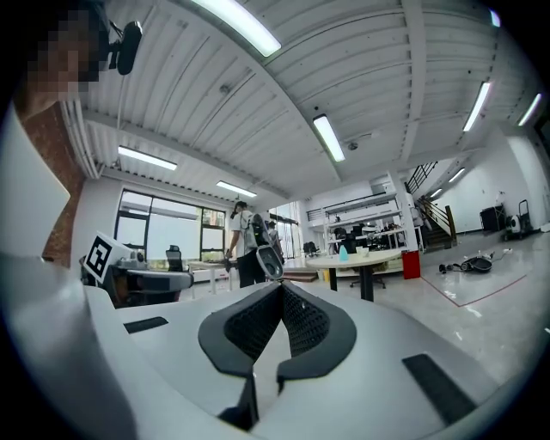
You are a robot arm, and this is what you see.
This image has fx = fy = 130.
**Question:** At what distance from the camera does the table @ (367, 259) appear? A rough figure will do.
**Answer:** 89 centimetres

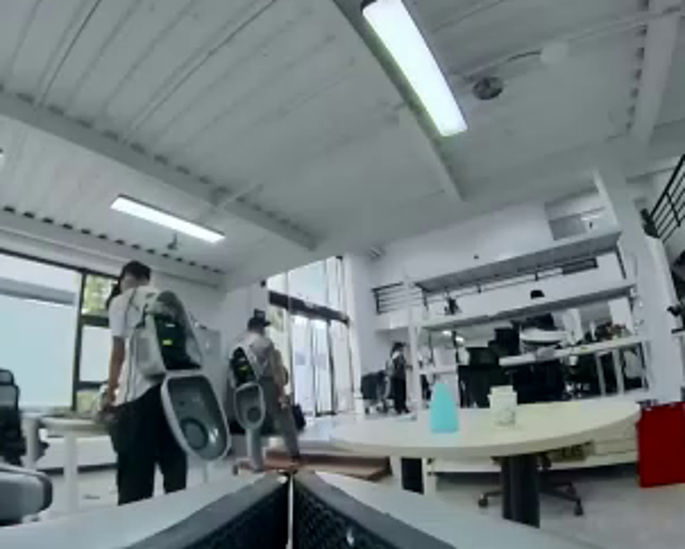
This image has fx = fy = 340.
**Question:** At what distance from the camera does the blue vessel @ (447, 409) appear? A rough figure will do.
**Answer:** 89 centimetres

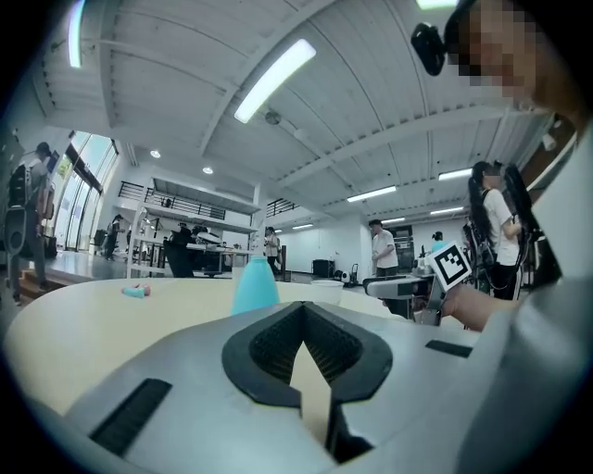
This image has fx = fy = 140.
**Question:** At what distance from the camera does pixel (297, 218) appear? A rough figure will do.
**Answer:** 534 centimetres

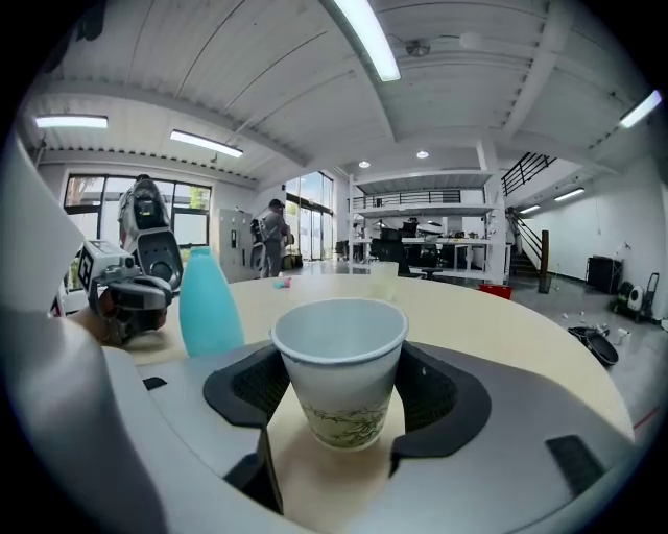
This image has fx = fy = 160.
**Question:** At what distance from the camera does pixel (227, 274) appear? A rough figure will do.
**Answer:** 318 centimetres

